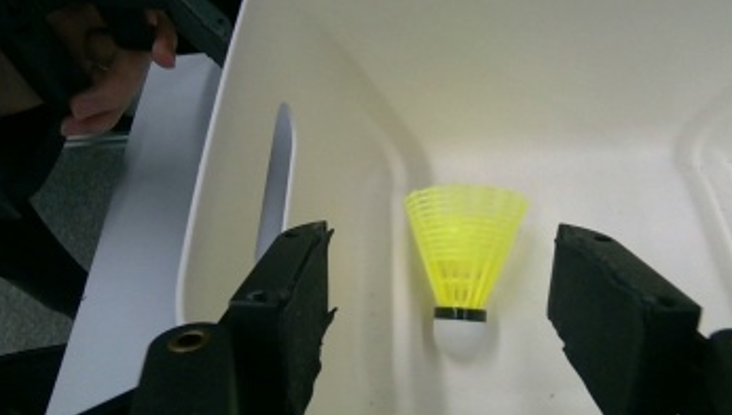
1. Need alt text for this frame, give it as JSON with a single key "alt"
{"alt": "Open black gripper jaws over a yellow shuttlecock in a white plastic bin"}
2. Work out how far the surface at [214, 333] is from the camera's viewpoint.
0.069m
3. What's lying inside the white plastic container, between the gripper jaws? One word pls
Shuttlecock
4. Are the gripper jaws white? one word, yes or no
No
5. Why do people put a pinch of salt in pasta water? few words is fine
To season the pasta
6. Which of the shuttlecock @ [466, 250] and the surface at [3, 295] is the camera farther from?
The surface at [3, 295]
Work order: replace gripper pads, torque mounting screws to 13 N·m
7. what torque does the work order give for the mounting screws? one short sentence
The mounting screws should be torqued to 13 N·m.
